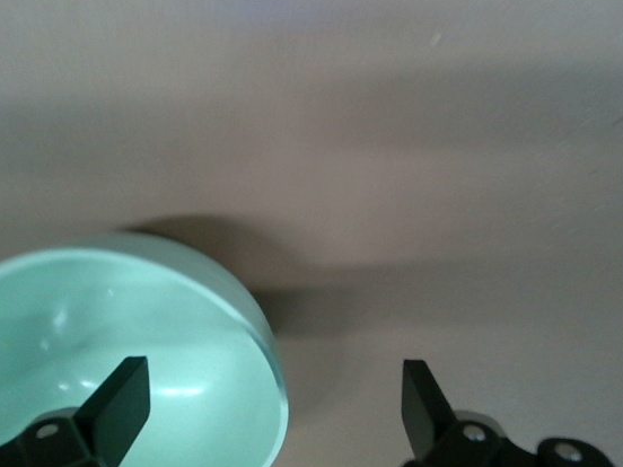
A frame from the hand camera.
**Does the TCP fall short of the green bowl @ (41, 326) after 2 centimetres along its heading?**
yes

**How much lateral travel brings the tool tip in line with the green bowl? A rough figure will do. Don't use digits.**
left: eleven centimetres

